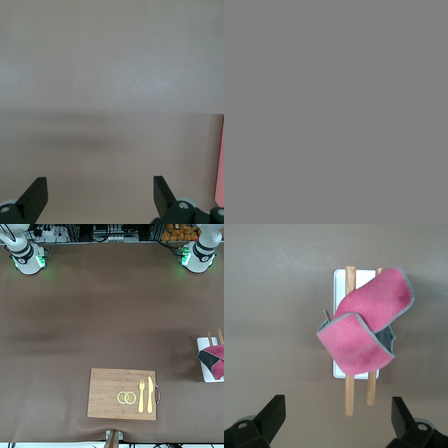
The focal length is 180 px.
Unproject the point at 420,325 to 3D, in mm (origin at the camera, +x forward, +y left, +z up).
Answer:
(377, -183, 24)

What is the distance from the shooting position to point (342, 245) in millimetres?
345

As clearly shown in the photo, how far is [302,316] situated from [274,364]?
13.6 cm

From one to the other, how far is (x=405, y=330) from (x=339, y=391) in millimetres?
218

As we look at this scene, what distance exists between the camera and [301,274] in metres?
0.37

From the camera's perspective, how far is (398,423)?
0.12 meters

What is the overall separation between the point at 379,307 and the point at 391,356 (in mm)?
95

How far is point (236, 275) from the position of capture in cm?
38.1

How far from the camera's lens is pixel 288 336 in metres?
0.41

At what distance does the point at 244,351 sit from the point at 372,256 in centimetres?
35.0

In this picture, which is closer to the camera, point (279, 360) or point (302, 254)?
point (302, 254)

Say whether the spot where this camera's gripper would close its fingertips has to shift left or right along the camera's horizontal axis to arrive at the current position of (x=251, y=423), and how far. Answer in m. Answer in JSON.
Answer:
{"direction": "left", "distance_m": 0.053}

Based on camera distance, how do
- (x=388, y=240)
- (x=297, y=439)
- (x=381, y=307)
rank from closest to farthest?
(x=381, y=307) → (x=388, y=240) → (x=297, y=439)

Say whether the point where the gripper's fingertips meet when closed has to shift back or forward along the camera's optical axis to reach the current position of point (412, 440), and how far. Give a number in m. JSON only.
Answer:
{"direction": "back", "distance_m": 0.077}

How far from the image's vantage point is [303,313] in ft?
1.29

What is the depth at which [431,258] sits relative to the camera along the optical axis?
336 mm

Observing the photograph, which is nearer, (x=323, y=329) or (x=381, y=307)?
(x=381, y=307)

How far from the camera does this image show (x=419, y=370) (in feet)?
1.34

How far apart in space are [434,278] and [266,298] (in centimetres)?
34.6

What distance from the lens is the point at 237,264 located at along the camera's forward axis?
0.37 m

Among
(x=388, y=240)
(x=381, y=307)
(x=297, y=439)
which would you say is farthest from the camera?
(x=297, y=439)

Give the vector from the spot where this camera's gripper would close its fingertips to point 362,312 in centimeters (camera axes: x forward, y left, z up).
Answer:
(8.1, -3.3, 9.5)

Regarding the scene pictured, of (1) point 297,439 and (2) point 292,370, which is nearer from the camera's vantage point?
(2) point 292,370

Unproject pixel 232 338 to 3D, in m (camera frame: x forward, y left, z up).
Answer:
(0.425, 0.233, -0.005)

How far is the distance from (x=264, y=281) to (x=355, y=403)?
0.35 metres

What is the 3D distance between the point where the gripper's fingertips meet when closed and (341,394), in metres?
0.29

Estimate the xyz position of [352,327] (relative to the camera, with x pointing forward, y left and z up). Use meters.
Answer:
(0.244, -0.022, 0.011)
